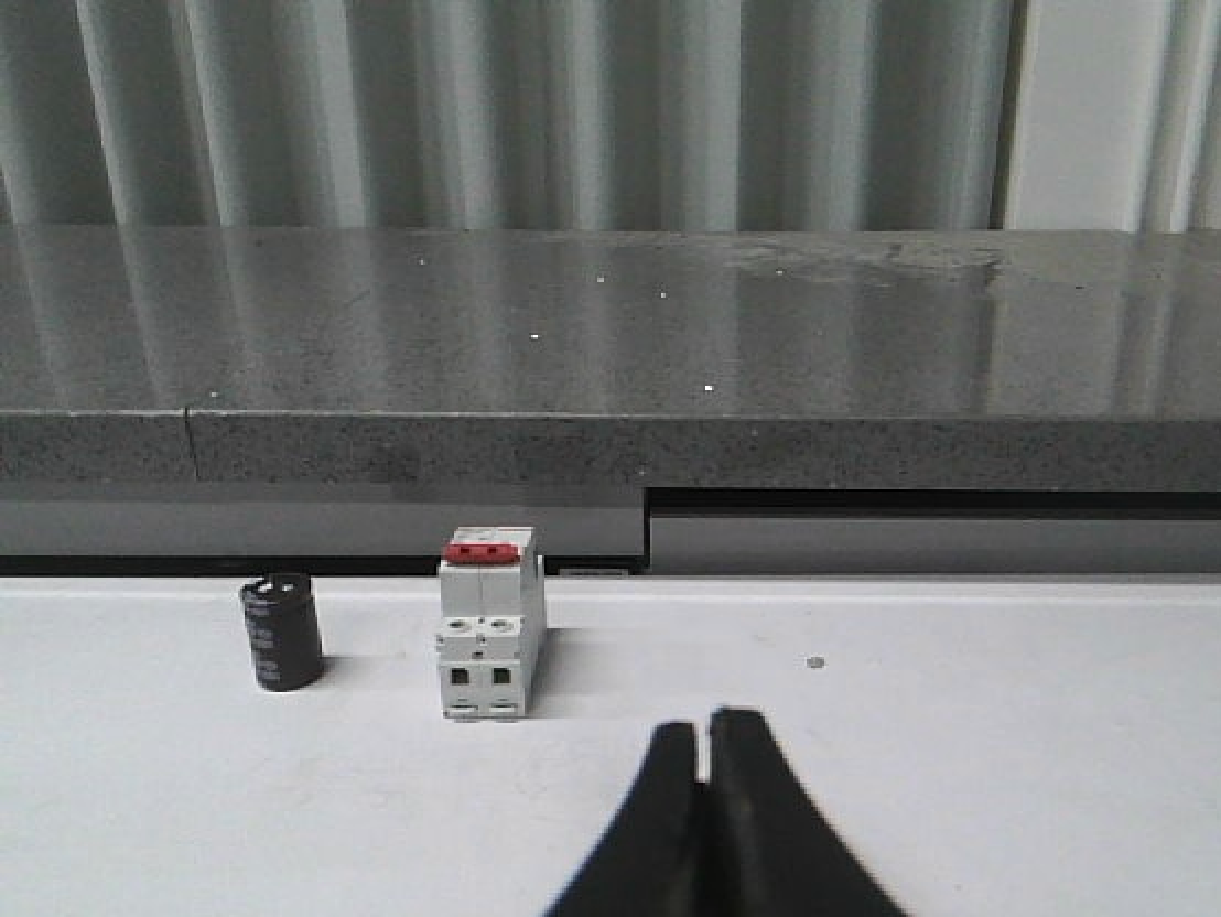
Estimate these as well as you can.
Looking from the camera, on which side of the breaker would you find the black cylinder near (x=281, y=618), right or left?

left

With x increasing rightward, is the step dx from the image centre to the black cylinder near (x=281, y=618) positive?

no

